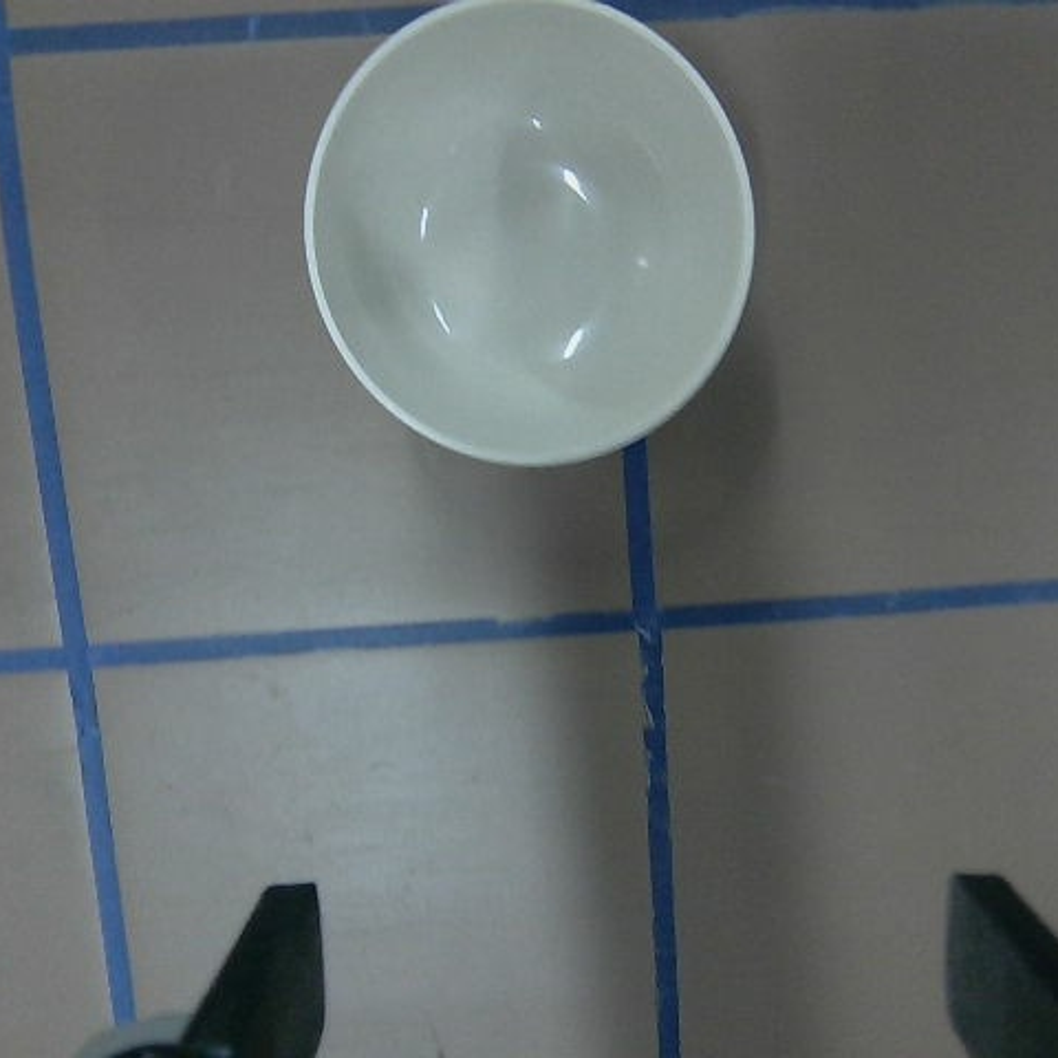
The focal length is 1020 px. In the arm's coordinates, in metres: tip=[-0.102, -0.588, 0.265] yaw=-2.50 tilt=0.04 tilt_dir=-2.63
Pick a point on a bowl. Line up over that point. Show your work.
Bowl: pixel (530, 208)
Where the gripper would land: (557, 594)
Error right in the image ≈ -0.008 m
Error up in the image ≈ 0.157 m
Image right, in the arm's axes = (cos(yaw), sin(yaw)) = (cos(-2.50), sin(-2.50)) = (-0.801, -0.598)
Image up, in the arm's axes = (-sin(yaw), cos(yaw)) = (0.598, -0.801)
Move = error right * image right + error up * image up = -0.008 * (-0.801, -0.598) + 0.157 * (0.598, -0.801) = (0.100, -0.121) m
Goal = tip + move = (-0.102, -0.588) + (0.100, -0.121) = (-0.002, -0.709) m
Distance to move = sqrt(0.100^2 + (-0.121)^2) = 0.157 m
Lined up before the move (within 0.02 m)? 0.157 >= 0.02, so no
